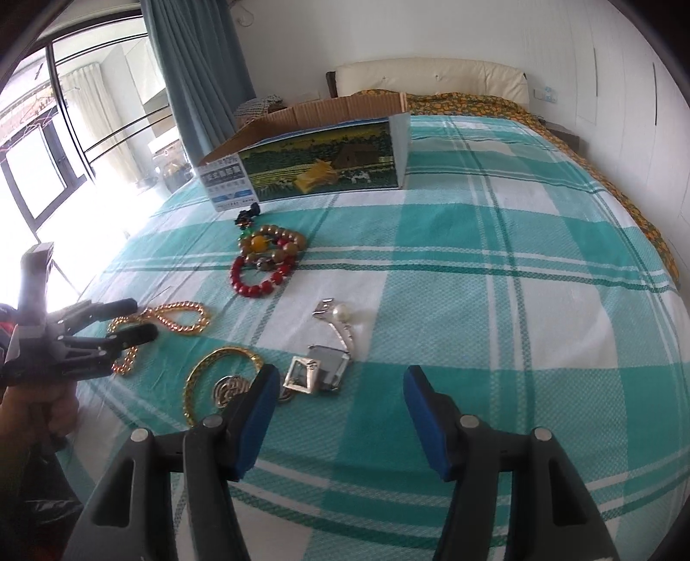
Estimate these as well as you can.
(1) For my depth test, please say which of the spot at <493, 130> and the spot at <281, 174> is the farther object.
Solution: The spot at <493, 130>, by depth.
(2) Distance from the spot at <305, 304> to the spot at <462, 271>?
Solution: Somewhere around 0.112 meters.
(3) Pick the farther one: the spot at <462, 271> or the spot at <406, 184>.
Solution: The spot at <406, 184> is further.
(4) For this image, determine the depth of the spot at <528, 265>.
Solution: Its depth is about 0.160 meters.
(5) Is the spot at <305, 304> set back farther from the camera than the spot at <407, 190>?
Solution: nope
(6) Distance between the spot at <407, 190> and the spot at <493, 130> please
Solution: Somewhere around 0.349 meters.
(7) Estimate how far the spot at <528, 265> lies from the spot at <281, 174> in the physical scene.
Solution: Looks like 0.268 meters.
